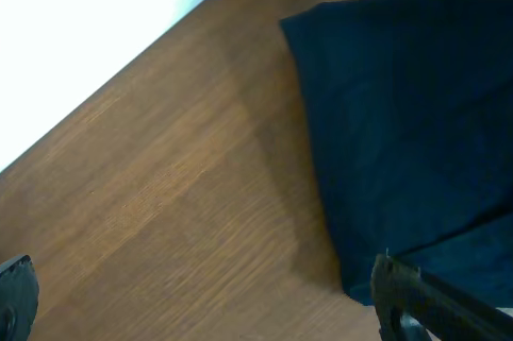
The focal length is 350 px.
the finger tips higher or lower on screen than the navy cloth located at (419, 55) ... Lower
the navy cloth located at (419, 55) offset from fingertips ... Right: 199 millimetres / up: 11 millimetres / forward: 256 millimetres
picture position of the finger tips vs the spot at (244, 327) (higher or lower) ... Higher
